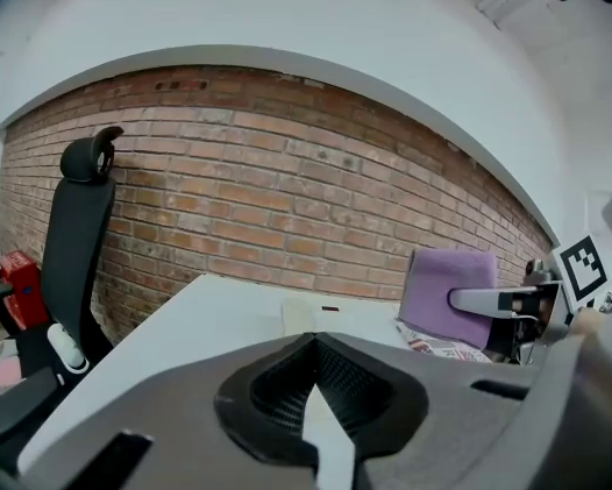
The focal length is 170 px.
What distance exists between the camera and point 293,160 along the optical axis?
511mm

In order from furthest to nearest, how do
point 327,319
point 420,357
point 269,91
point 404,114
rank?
point 404,114, point 269,91, point 327,319, point 420,357

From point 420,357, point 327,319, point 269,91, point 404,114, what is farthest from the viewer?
point 404,114

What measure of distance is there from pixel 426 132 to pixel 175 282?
1.091 meters

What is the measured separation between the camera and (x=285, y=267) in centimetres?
56.6

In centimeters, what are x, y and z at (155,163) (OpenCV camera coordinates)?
(-50.3, -27.3, 45.5)

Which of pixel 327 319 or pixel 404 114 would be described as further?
pixel 404 114

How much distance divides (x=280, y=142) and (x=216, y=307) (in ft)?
1.634

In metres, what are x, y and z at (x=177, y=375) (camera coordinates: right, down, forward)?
(-0.049, 0.049, 0.048)

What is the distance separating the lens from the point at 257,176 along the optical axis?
19.96 inches

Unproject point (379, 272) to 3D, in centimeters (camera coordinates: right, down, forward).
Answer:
(27.2, 10.3, 61.2)

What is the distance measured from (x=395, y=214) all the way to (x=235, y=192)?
0.539 meters

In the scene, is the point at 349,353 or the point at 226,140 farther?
the point at 226,140

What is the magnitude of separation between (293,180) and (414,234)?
1.591ft

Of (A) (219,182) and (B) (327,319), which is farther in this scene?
(A) (219,182)

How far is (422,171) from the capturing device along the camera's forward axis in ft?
1.854

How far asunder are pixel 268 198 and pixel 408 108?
0.549m

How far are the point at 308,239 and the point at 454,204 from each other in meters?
0.645

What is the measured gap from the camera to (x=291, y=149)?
19.88 inches

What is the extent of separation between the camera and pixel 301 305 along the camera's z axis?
0.317 meters

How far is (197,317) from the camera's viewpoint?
32.6 centimetres

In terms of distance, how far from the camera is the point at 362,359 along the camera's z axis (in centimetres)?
6.7

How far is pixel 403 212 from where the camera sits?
583 millimetres
